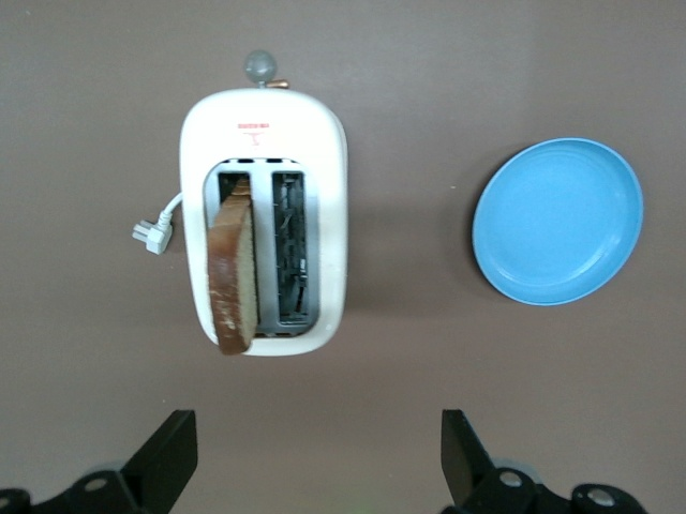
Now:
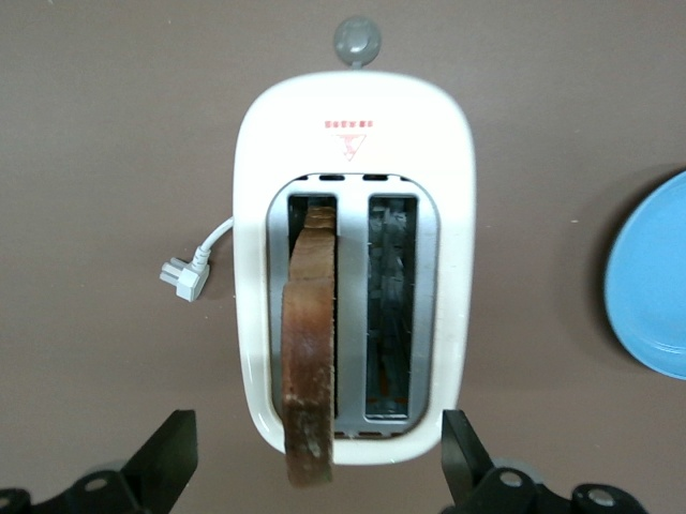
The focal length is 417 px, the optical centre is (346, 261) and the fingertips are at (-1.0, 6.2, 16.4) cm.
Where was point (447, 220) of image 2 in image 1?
[323, 188]
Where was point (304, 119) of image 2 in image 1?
[224, 122]
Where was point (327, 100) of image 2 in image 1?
[238, 110]
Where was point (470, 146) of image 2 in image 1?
[338, 138]
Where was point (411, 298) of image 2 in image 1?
[304, 240]
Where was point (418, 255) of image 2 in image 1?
[306, 211]
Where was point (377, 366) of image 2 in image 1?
[293, 294]
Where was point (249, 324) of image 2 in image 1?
[196, 264]
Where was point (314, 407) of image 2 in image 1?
[228, 298]
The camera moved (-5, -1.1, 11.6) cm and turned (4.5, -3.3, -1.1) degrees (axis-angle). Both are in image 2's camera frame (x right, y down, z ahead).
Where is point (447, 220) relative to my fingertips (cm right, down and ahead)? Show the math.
Same point in image 1: (323, 188)
Lens distortion: small
Without the rotation = (323, 188) rotated by (-4.5, 3.3, 1.1) degrees = (348, 221)
Disparity in x = 348 - 447 = -99 px
Pixels from centre = 348 - 346 = 2 px
Depth = (focal length * move right - pixels from centre * move ahead) / disparity = (417 * (-5) - 2 * 11.6) / (-99) = (-2085 - 23.2) / (-99) = -2108.2 / (-99) = 21.3 cm
Right of the camera = (x - centre x) * depth / focal length = (447 - 346) * 21.3 / 417 = 5.2 cm
Down from the camera = (y - centre y) * depth / focal length = (220 - 261) * 21.3 / 417 = -2.1 cm
Offset = (right, down, depth) - fingertips = (5.2, -2.1, 21.3) - (-1.0, 6.2, 16.4) = (6.2, -8.3, 4.9) cm
Between the fingers? no
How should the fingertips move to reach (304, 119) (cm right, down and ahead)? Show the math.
Same point in image 1: (224, 122)
Lens distortion: small
Without the rotation = (224, 122) rotated by (-4.5, 3.3, 1.1) degrees = (254, 157)
Disparity in x = 254 - 304 = -50 px
Pixels from centre = 254 - 346 = -92 px
Depth = (focal length * move right - pixels from centre * move ahead) / disparity = (417 * (-5) - (-92) * 11.6) / (-50) = (-2085 - (-1067.2)) / (-50) = -1017.8 / (-50) = 20.4 cm
Right of the camera = (x - centre x) * depth / focal length = (304 - 346) * 20.4 / 417 = -2.1 cm
Down from the camera = (y - centre y) * depth / focal length = (119 - 261) * 20.4 / 417 = -6.9 cm
Offset = (right, down, depth) - fingertips = (-2.1, -6.9, 20.4) - (-1.0, 6.2, 16.4) = (-1.1, -13.1, 4.0) cm
Between the fingers? no
